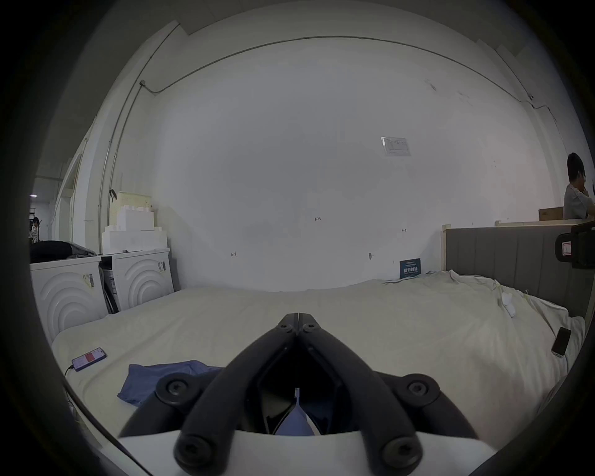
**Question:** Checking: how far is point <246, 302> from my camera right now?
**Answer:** Roughly 36.8 inches from the viewpoint.

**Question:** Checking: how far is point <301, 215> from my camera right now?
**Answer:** Roughly 47.2 inches from the viewpoint.

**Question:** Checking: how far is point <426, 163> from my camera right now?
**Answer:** Roughly 41.6 inches from the viewpoint.

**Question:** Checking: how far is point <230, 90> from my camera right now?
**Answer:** Roughly 49.7 inches from the viewpoint.

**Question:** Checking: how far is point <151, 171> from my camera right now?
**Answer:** Roughly 55.4 inches from the viewpoint.

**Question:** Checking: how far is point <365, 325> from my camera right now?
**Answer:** Roughly 22.3 inches from the viewpoint.

